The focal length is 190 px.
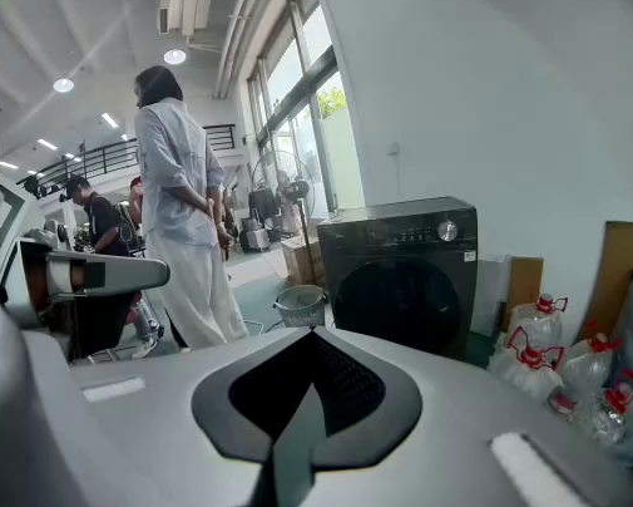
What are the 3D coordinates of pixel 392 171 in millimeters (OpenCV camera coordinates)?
(598, -632, 1331)

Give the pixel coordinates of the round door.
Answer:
(401,304)

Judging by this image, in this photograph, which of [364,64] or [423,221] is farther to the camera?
[364,64]

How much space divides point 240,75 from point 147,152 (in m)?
5.005

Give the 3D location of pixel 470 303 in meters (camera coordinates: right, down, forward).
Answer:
(0.546, 0.187, 0.562)

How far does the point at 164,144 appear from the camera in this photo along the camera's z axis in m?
0.545

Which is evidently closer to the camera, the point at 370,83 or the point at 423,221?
the point at 423,221

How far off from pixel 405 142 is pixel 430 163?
252 mm

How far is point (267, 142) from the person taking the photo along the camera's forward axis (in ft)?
12.521

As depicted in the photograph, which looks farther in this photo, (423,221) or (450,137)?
(450,137)

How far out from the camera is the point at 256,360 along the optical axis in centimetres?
7.2

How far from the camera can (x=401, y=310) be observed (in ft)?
2.365

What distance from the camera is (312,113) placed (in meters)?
2.246

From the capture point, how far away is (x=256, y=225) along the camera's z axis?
13.131 ft

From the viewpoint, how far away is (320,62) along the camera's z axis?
1699 mm

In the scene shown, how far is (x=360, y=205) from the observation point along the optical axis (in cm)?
218.6

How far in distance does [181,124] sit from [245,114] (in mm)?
4432

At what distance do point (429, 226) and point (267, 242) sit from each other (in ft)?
11.745
